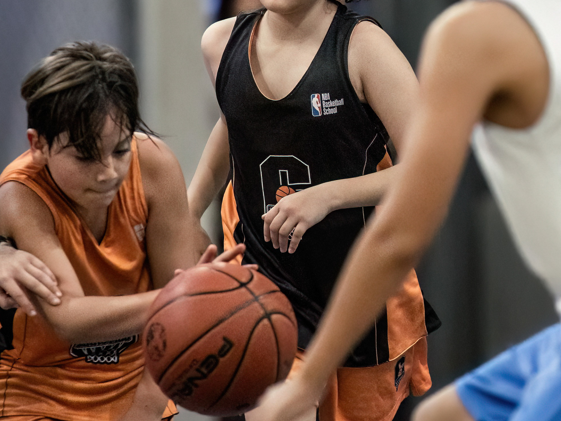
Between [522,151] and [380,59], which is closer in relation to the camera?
[522,151]

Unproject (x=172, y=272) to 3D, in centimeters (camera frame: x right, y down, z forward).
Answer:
(-23, 13, 592)

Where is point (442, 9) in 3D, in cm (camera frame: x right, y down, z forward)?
(88, -109, 1546)

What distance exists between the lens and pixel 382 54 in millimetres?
5961

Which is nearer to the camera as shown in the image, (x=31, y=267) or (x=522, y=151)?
(x=522, y=151)

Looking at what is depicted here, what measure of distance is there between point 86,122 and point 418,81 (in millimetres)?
628

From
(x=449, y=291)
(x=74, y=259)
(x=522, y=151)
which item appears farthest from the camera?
(x=449, y=291)

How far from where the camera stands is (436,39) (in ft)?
12.5

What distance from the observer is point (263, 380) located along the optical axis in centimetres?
492

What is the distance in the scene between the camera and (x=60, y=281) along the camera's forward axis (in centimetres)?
552

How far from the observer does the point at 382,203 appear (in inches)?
188

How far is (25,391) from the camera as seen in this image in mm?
5868

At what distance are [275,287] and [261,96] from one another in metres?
0.98

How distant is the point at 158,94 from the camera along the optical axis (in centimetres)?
1441

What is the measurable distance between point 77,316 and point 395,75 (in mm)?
939

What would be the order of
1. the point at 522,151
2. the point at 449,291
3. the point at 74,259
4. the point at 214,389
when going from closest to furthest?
the point at 522,151
the point at 214,389
the point at 74,259
the point at 449,291

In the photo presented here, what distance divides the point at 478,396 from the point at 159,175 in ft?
5.52

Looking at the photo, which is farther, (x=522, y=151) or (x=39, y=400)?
(x=39, y=400)

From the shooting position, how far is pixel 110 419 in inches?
232

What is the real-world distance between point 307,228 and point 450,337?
9.73 meters

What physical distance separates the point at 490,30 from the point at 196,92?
35.1ft

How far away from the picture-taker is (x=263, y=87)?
20.0 ft

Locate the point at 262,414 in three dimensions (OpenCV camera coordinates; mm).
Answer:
(-24, 276, 3856)
